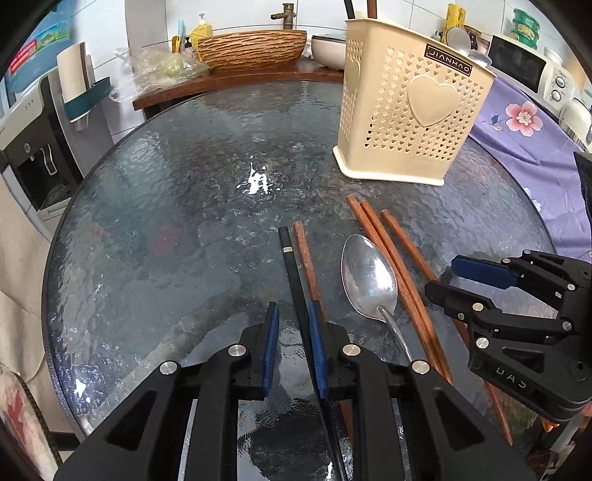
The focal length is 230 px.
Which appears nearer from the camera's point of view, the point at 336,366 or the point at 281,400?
the point at 336,366

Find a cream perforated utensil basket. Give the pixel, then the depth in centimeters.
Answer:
[411,122], 16.0 centimeters

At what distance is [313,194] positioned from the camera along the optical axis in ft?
0.66

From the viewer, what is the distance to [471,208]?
0.21 metres

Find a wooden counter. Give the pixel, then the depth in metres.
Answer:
(237, 80), 0.512 metres

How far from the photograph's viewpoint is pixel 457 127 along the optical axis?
15.8cm

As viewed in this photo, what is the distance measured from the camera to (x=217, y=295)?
14.1 centimetres

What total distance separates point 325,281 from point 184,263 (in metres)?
0.10

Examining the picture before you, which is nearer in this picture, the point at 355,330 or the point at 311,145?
the point at 355,330

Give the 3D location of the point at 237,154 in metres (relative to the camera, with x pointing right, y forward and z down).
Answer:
(-0.066, 0.236, -0.108)

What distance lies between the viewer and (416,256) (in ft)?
0.52

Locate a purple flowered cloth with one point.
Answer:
[537,137]

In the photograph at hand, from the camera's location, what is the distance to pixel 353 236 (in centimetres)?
14.7

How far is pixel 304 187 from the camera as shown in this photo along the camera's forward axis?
0.20m

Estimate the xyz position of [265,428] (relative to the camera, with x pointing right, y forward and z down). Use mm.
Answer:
(-16, 95, 98)

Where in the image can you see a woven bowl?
[252,46]

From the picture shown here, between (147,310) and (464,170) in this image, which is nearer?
(147,310)

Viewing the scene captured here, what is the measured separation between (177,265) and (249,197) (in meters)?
0.09

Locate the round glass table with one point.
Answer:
[178,207]

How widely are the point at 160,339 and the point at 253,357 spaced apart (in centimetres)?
8.7

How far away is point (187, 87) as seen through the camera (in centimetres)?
49.1

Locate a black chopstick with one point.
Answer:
[292,270]

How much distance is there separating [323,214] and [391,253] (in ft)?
0.21
